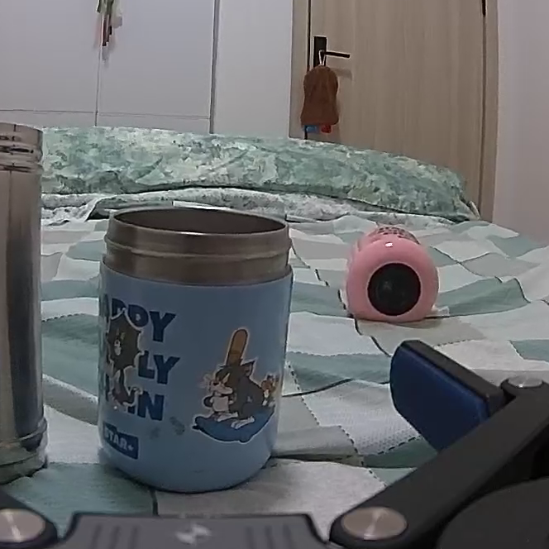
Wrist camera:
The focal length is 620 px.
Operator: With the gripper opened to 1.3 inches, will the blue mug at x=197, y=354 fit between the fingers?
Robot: no
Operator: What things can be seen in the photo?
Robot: Two open metal containers, a round-ended object, a bed, a door, a gripper
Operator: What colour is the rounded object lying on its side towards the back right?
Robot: Pink with a black end
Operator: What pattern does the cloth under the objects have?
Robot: It has a checked pattern with patches of green, grey and white.
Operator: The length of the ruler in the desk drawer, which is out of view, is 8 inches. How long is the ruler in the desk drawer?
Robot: The ruler in the desk drawer is 8 inches long.
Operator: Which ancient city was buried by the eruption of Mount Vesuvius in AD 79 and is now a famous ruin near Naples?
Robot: Pompeii
